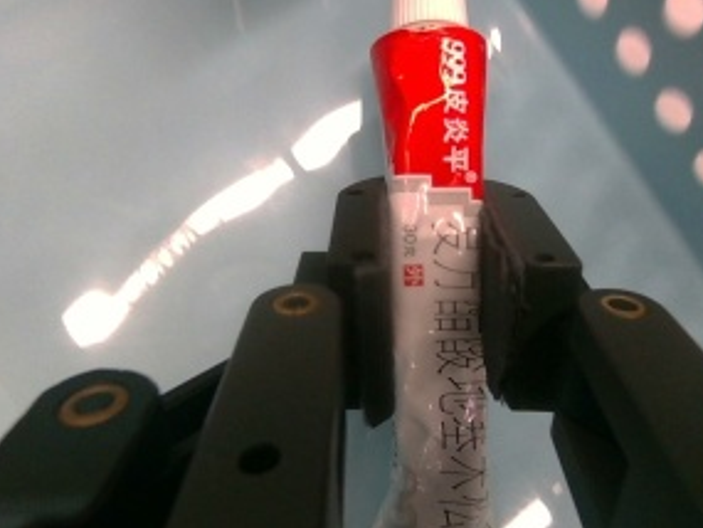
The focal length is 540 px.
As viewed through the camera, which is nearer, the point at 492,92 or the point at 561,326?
the point at 561,326

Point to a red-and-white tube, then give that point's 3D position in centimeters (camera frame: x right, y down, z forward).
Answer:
[430, 129], at (1.3, -2.2, 8.6)

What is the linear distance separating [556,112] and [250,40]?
0.07m

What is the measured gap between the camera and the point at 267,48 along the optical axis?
125 mm

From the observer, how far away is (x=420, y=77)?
3.27 inches

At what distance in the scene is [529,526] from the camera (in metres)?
0.12

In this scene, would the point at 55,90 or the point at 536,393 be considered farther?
the point at 55,90

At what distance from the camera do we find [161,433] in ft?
0.21

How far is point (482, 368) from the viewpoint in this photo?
8.8cm

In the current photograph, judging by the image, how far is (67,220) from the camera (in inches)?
4.73

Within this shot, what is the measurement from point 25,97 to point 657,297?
5.97 inches

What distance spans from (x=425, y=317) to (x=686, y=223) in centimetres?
7.5

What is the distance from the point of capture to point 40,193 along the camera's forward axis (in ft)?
0.40

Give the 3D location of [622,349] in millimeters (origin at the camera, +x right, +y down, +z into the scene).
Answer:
(34, 11, 63)

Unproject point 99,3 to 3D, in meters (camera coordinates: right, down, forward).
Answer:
(-0.056, -0.058, 0.125)

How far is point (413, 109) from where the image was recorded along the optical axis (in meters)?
0.09

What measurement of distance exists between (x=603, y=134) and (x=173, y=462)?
117 millimetres

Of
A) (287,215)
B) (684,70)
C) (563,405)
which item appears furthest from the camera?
(287,215)
